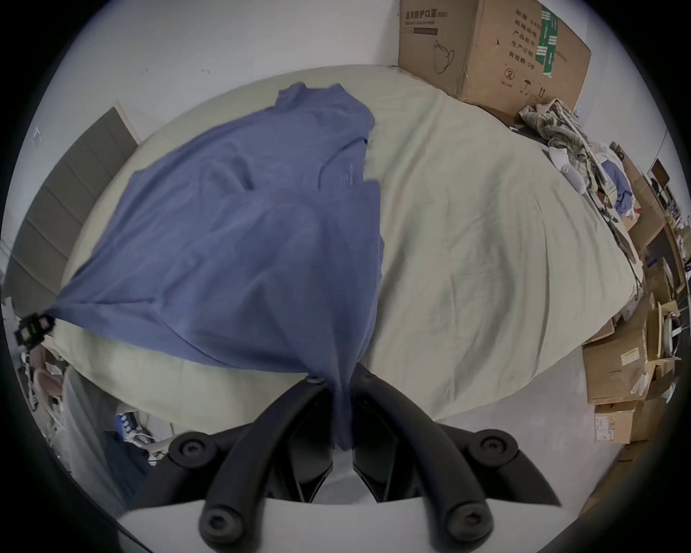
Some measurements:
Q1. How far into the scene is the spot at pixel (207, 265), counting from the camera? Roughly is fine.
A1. The camera is separated from the spot at pixel (207, 265) by 17cm.

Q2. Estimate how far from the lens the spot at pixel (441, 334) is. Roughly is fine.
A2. Along the camera's viewing axis, the spot at pixel (441, 334) is 15cm out.

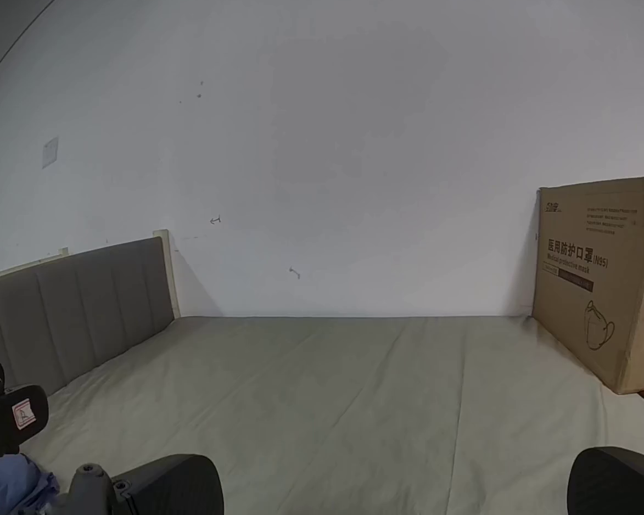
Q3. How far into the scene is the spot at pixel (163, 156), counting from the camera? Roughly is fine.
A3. The camera is separated from the spot at pixel (163, 156) by 128cm.

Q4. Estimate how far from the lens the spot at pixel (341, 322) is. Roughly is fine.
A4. Along the camera's viewing axis, the spot at pixel (341, 322) is 109cm out.

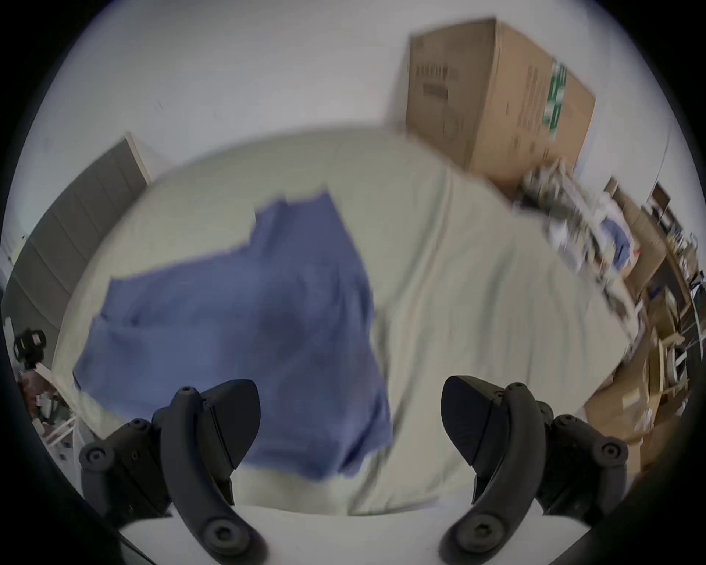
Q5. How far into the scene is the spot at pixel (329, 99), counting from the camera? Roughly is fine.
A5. The camera is separated from the spot at pixel (329, 99) by 72cm.

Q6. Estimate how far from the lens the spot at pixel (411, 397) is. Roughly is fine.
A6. Along the camera's viewing axis, the spot at pixel (411, 397) is 20cm out.

